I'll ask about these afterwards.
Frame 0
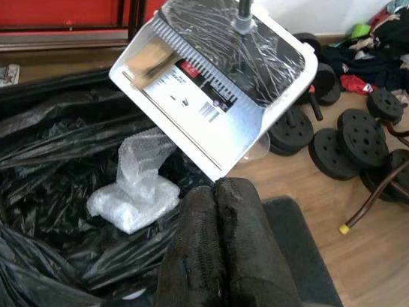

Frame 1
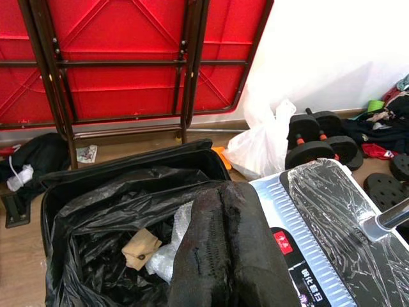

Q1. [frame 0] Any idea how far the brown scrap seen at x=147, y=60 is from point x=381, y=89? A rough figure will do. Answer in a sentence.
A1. The real-world distance between the brown scrap seen at x=147, y=60 and point x=381, y=89 is approximately 48 inches.

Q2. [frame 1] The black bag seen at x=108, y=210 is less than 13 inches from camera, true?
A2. no

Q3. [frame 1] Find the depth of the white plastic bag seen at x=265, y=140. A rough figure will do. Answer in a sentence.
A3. The camera is separated from the white plastic bag seen at x=265, y=140 by 40 inches.

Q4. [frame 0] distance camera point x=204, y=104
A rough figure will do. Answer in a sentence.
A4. The distance between the lens and point x=204, y=104 is 22 inches.

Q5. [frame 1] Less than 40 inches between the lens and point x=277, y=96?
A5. no

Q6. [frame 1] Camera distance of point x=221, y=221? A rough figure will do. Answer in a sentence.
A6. Point x=221, y=221 appears at a camera distance of 3 inches.

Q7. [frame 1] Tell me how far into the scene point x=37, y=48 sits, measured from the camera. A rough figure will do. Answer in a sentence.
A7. Measured from the camera, point x=37, y=48 is 23 inches away.

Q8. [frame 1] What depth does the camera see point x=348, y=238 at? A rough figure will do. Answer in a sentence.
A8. The camera's distance to point x=348, y=238 comes out to 14 inches.

